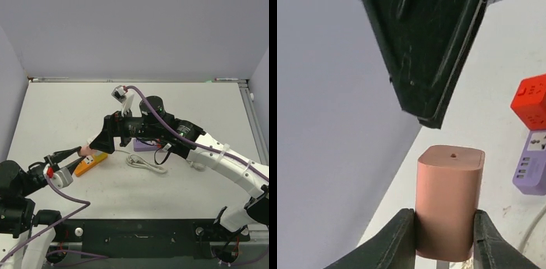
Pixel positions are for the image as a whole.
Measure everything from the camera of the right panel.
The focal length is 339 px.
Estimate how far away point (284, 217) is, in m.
0.698
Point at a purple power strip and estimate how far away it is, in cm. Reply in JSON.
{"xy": [540, 153], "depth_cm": 51.5}
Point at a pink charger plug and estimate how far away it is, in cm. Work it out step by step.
Location: (449, 194)
Edges: (438, 260), (453, 146)
Size in pixels = √((453 - 438)² + (260 - 146)²) = 115 px
Physical size ≈ 4.9 cm
Depth = focal length × physical size / size in pixels = 339 × 4.9 / 115 = 14.4 cm
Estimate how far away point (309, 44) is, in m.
0.679
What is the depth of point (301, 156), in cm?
70.4
